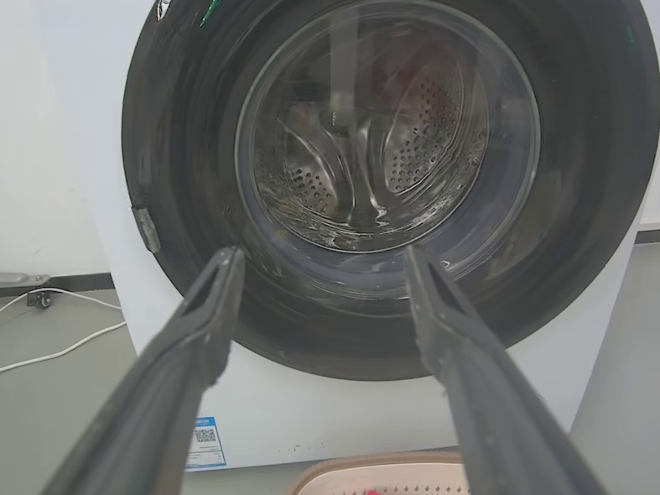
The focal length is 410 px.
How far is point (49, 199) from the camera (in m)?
1.021
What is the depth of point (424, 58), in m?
0.400
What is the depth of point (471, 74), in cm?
40.7
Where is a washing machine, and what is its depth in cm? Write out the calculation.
Location: (340, 101)
Opposite edges: (94, 214), (654, 159)
Size in the image = √((654 - 94)² + (214 - 159)²) = 563 px
Real size ≈ 54.7 cm
Depth = focal length · real size / size in the image = 410 · 54.7 / 563 = 39.8 cm
